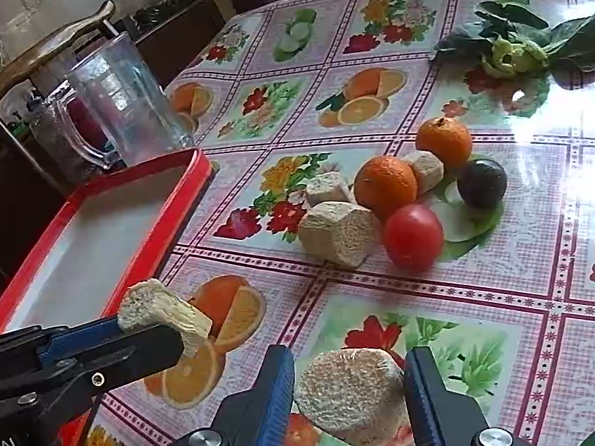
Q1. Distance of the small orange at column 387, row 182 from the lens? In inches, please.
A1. That's 9.1 inches.

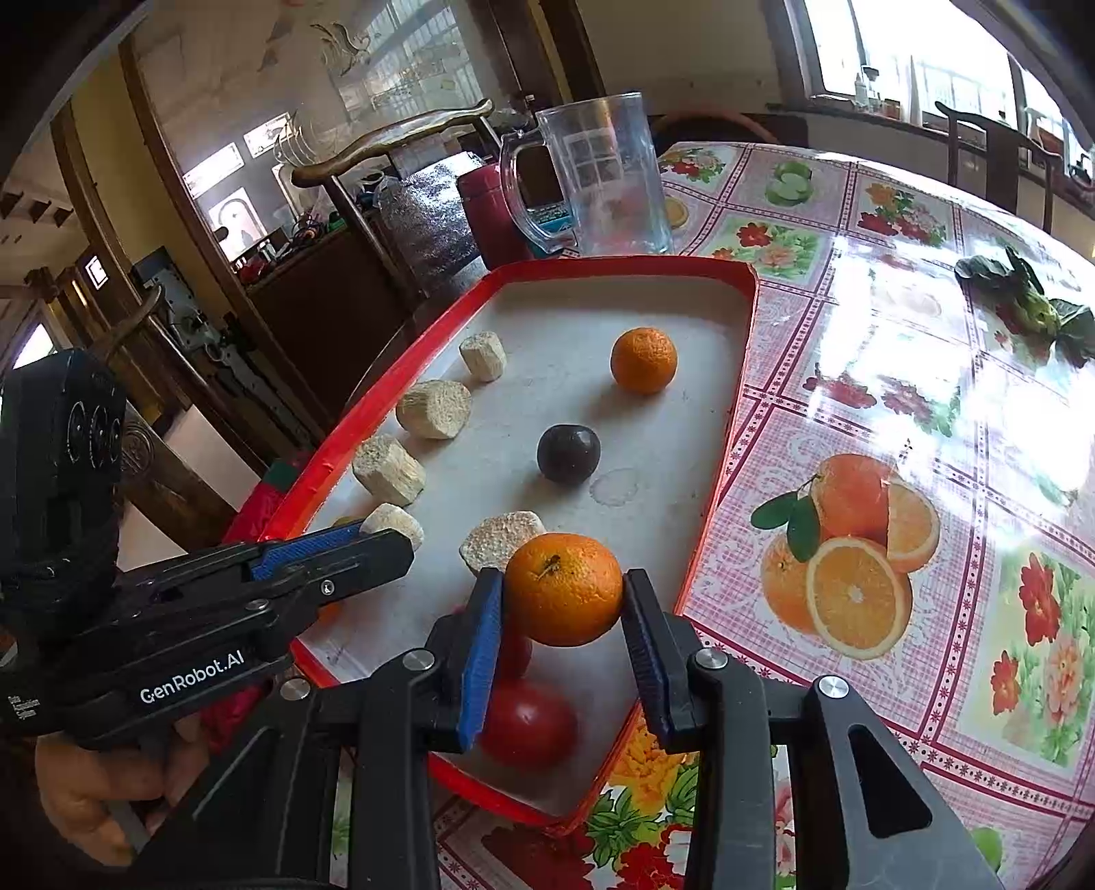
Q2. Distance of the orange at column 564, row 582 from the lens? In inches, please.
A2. That's 4.2 inches.

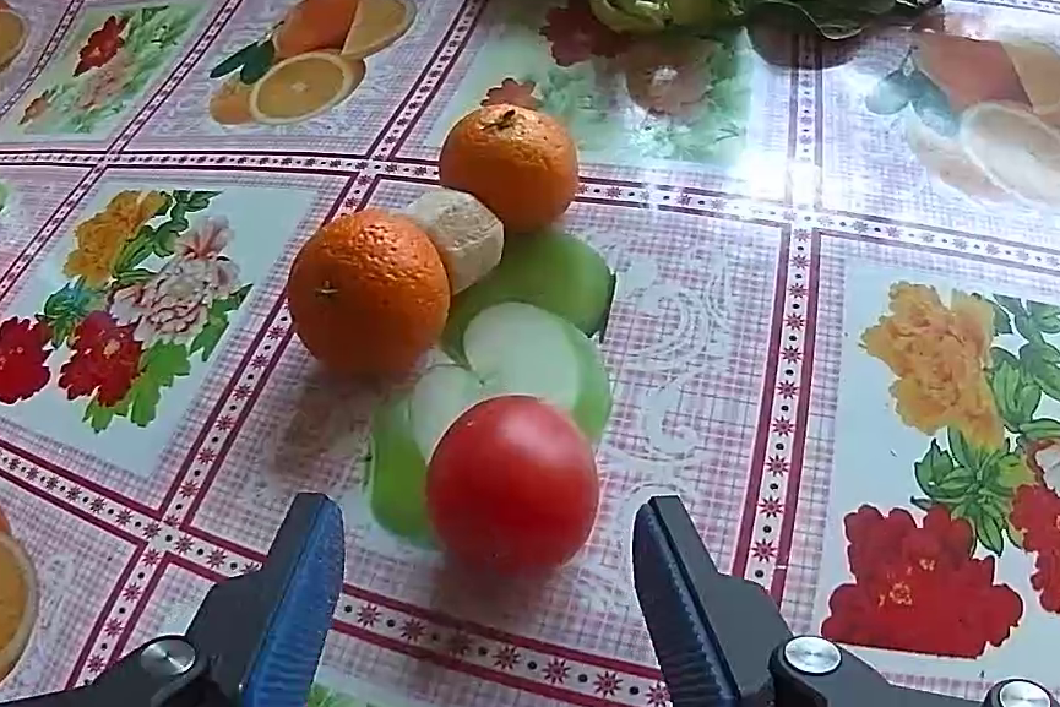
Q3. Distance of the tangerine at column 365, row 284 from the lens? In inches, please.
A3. That's 6.1 inches.

